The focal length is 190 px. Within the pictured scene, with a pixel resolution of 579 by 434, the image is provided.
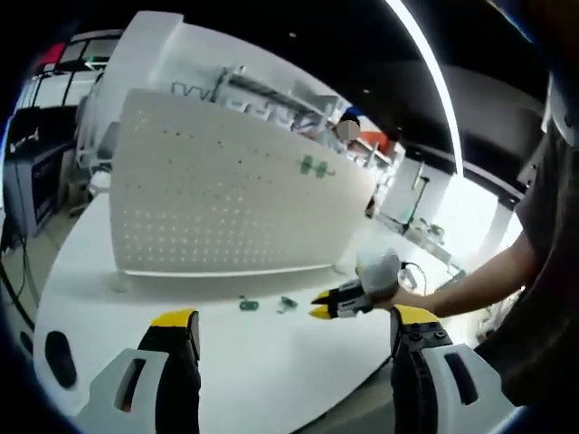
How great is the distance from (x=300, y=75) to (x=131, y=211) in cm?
330.0

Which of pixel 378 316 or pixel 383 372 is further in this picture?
pixel 378 316

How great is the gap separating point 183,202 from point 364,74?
307.1cm

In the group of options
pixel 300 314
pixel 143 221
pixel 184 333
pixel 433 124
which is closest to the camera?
pixel 184 333

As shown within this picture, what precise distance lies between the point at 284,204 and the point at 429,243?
3.249 metres

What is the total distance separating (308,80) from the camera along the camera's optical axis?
2.622 meters

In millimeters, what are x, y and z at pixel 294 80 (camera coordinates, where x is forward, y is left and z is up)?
(2507, -32, 2281)

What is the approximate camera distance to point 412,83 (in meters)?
1.784

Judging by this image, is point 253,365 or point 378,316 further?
point 378,316

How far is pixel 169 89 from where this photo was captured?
169.0 cm

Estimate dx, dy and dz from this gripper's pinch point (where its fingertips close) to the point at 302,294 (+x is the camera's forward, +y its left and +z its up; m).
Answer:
(0.372, -0.030, -0.149)

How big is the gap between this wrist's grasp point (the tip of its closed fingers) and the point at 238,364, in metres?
0.246

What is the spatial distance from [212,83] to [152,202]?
2635mm

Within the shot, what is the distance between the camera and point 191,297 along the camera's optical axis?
342 mm

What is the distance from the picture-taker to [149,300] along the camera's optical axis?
278 millimetres

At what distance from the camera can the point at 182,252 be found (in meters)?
0.360

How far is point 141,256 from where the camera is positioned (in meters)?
0.305

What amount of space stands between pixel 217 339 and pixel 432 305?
38.0 cm

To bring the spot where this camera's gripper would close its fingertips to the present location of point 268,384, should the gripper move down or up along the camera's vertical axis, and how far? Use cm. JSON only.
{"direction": "down", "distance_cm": 22.1}

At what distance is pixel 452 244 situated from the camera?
3554 millimetres

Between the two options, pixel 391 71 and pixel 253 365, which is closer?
pixel 253 365

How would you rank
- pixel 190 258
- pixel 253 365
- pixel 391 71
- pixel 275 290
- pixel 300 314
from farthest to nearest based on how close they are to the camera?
pixel 391 71 → pixel 275 290 → pixel 300 314 → pixel 190 258 → pixel 253 365

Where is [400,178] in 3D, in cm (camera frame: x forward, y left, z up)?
(461.9, -297.1, 116.6)

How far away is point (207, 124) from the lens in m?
0.275

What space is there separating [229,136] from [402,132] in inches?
182.33

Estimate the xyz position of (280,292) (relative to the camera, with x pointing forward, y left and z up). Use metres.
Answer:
(0.473, 0.032, -0.185)

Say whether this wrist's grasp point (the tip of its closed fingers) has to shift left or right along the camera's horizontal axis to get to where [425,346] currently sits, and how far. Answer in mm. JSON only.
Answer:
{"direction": "right", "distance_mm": 61}
